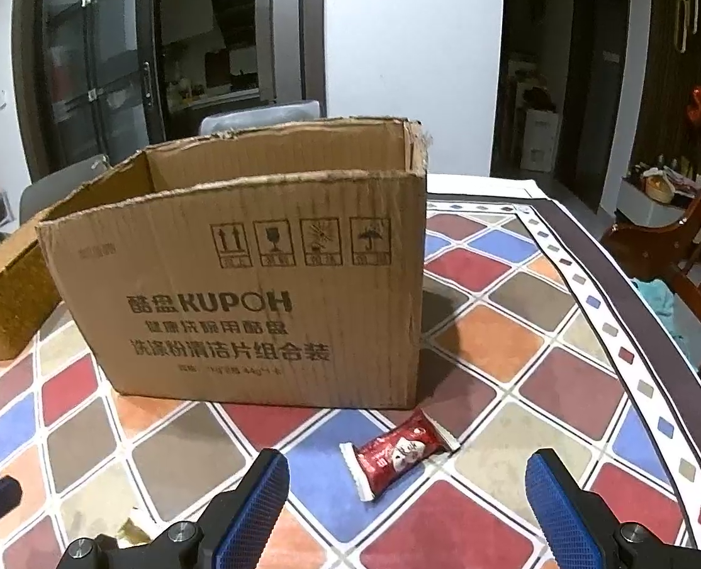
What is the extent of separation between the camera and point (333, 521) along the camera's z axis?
0.572ft

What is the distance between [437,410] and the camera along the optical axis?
231 mm

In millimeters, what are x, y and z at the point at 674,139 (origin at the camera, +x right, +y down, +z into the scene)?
(1927, -1030, 1673)

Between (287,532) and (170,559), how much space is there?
0.433 ft

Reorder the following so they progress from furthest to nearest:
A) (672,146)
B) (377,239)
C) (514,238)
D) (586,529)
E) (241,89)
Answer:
(241,89) → (672,146) → (514,238) → (377,239) → (586,529)

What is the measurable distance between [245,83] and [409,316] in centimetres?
382.4

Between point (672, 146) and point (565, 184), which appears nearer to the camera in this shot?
point (672, 146)

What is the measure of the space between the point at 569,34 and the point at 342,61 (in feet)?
8.526

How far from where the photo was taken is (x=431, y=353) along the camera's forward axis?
0.903ft

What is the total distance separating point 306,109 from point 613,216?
2142 mm

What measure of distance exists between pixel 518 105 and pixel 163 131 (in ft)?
9.757

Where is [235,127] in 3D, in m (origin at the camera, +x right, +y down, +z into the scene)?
(-0.339, -0.457, 1.021)

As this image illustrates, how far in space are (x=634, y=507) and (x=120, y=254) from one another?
1.049 ft

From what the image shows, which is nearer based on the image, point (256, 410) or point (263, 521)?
point (263, 521)

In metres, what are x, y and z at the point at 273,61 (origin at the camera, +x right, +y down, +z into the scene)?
(-0.347, -0.937, 1.409)

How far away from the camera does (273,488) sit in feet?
0.317

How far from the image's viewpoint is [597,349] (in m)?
0.262

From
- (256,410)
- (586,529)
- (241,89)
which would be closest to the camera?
(586,529)

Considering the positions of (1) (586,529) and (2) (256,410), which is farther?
(2) (256,410)

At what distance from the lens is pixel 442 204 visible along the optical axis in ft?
1.728

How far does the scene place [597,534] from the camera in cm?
5.9

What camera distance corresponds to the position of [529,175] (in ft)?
10.029

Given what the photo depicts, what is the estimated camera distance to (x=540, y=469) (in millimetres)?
91
